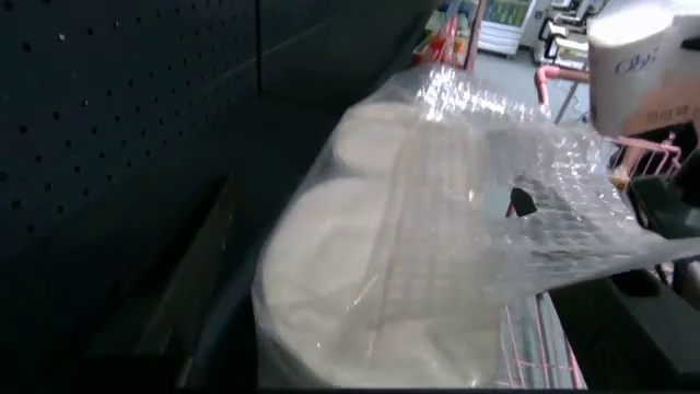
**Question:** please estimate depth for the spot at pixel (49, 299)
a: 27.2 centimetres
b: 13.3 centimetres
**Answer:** a

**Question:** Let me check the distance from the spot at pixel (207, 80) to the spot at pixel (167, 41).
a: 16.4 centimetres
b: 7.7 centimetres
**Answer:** b

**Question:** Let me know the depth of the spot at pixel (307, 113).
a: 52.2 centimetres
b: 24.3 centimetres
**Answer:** a

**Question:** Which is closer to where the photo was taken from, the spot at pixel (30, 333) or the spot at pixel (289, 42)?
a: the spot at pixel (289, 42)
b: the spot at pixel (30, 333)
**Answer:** b

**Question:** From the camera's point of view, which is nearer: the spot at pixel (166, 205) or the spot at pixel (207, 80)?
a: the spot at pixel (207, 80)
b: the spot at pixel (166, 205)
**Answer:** b

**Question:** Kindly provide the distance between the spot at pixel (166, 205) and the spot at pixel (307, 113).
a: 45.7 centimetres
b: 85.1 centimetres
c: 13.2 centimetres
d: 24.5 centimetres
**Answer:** d

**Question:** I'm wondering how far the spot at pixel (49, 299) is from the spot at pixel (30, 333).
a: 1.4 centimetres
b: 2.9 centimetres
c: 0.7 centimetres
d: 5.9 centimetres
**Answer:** b

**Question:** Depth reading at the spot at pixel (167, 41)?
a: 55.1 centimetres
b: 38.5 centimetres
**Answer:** b

